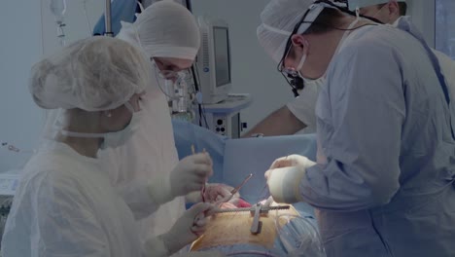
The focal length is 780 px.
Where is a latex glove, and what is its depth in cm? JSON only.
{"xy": [182, 178], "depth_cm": 205.9}
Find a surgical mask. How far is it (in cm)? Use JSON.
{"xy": [111, 136], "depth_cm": 188.2}
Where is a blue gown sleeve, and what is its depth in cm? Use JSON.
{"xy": [358, 129], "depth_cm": 181.6}
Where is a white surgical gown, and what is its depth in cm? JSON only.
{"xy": [147, 165], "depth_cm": 231.7}
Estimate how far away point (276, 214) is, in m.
2.264
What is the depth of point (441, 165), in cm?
192.4
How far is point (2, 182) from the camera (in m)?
3.182
